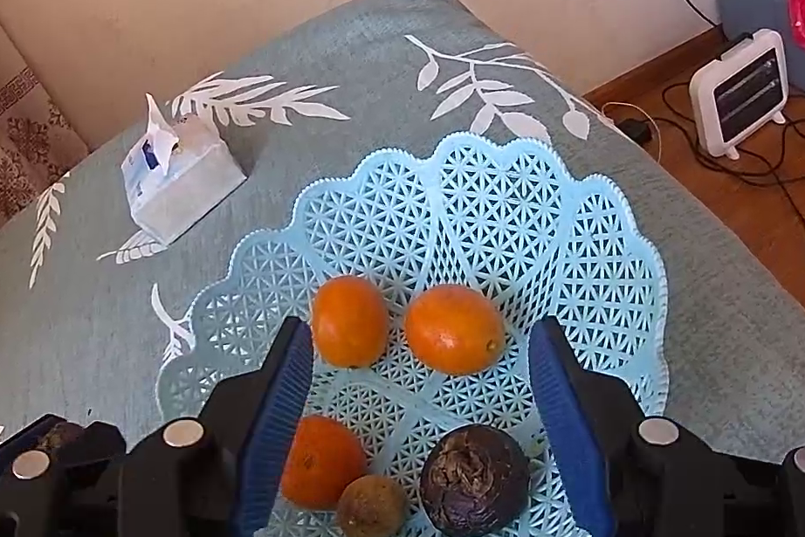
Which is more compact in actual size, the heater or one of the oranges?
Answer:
the oranges
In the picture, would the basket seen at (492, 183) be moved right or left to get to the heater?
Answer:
right
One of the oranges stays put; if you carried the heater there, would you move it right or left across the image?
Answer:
left
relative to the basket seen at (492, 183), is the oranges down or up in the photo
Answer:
down
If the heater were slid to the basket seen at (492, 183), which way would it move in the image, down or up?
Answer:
down
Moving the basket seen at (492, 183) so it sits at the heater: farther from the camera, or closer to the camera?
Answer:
farther
